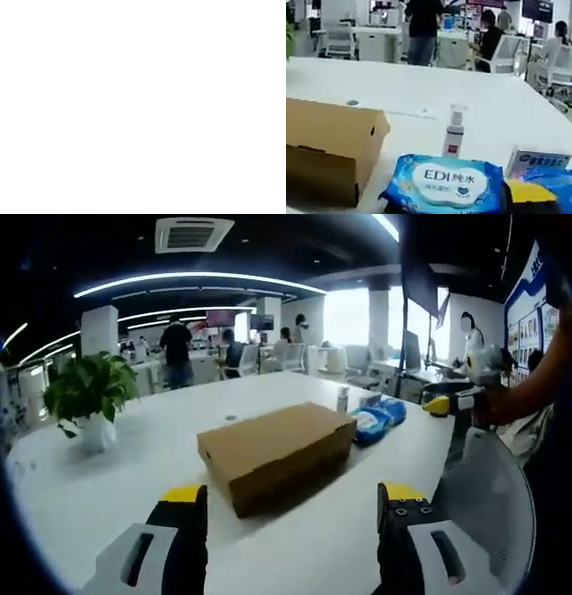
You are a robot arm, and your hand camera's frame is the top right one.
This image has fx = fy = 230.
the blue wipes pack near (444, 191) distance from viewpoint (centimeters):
30
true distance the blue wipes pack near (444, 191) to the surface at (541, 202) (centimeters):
23
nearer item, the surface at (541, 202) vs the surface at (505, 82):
surface at (541, 202)
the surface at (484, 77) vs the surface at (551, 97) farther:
surface at (551, 97)
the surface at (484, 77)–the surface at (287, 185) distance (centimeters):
97
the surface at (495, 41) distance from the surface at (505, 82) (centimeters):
175
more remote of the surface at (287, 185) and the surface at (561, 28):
surface at (561, 28)
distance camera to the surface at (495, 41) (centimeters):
261
